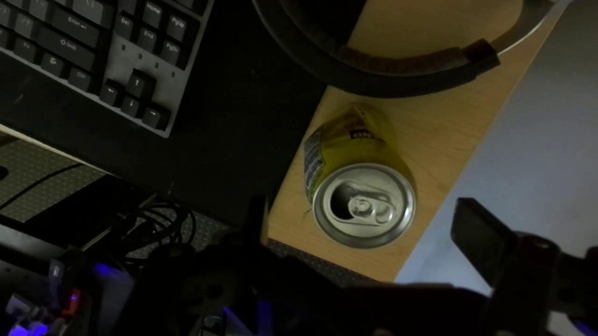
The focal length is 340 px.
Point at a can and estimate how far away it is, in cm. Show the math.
Position in the image: (360, 185)
Opposite edges: (309, 199), (403, 161)
Apparent size = √((403 - 309)² + (199 - 161)²) = 101 px
Physical size ≈ 5.5 cm
Depth = focal length × physical size / apparent size = 340 × 5.5 / 101 = 18.5 cm
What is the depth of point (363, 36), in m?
0.263
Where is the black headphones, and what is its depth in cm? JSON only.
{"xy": [366, 75], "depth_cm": 22.5}
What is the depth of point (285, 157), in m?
0.306
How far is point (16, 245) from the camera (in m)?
0.427
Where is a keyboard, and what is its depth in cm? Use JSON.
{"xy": [115, 48], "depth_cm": 26.4}
